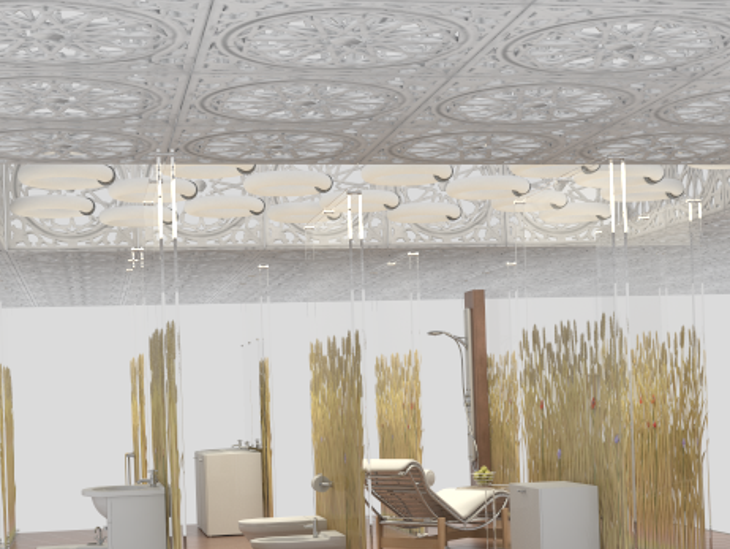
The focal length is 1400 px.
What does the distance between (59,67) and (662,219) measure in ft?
17.4

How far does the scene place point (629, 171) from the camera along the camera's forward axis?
11298 millimetres

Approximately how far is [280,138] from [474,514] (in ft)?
14.0

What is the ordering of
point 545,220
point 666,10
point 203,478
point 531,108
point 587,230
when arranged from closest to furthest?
point 666,10 → point 531,108 → point 587,230 → point 545,220 → point 203,478

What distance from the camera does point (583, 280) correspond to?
831 centimetres

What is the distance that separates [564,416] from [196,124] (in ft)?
9.49

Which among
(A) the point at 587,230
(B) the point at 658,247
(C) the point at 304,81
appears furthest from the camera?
(B) the point at 658,247

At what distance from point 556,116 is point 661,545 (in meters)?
3.96

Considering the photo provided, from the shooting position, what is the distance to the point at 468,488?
436 inches

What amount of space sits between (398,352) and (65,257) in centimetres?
349

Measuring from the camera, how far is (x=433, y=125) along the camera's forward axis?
7948mm

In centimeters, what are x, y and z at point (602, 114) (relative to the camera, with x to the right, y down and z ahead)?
(131, -87, 779)

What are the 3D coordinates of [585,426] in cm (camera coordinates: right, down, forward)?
(131, 90, 828)

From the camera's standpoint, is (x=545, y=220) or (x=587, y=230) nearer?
(x=587, y=230)

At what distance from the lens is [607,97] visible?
24.1ft

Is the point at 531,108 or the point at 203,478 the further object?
the point at 203,478

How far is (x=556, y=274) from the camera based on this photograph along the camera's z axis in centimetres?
878

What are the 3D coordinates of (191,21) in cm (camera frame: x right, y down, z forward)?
(-69, -100, 568)

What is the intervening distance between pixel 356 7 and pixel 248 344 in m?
9.08

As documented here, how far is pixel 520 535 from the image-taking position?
833 centimetres

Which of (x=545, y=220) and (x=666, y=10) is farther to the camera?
(x=545, y=220)

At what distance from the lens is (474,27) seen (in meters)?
5.90

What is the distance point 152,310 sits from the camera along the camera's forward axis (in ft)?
27.5
